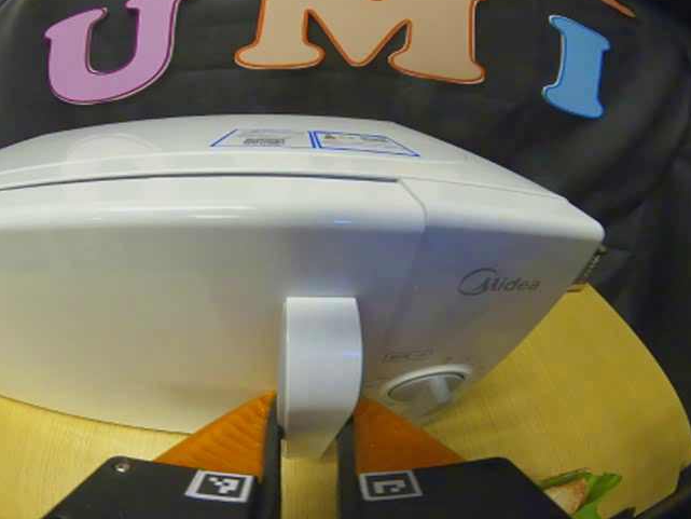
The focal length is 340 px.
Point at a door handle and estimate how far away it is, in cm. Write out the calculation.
Position in the image: (319, 371)
Endpoints: (278, 373), (361, 379)
Size in the image = √((361 − 278)² + (379 − 373)²) = 83 px
True size ≈ 2.6 cm
Depth = focal length × true size ÷ size in the image = 340 × 2.6 ÷ 83 = 10.7 cm
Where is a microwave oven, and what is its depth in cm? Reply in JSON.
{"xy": [179, 301], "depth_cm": 11.5}
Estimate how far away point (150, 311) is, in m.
0.118
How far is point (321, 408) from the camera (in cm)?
10.3
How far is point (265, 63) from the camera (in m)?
0.413
